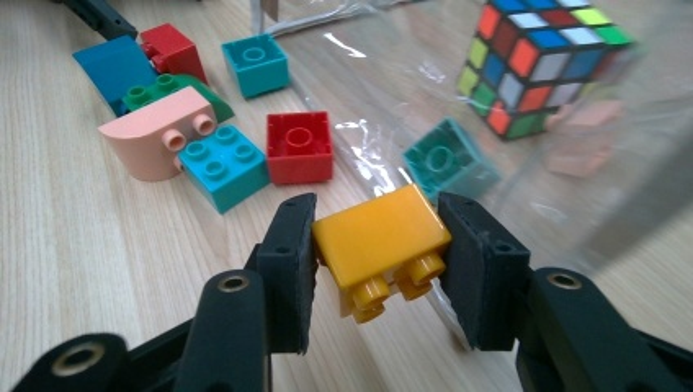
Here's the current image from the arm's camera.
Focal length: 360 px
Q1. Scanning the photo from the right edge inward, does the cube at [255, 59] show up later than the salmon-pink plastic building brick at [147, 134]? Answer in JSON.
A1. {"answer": "no"}

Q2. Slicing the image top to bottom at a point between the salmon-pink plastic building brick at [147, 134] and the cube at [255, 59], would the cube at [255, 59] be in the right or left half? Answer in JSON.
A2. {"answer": "right"}

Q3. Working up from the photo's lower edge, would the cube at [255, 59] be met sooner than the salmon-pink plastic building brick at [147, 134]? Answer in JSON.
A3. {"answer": "no"}

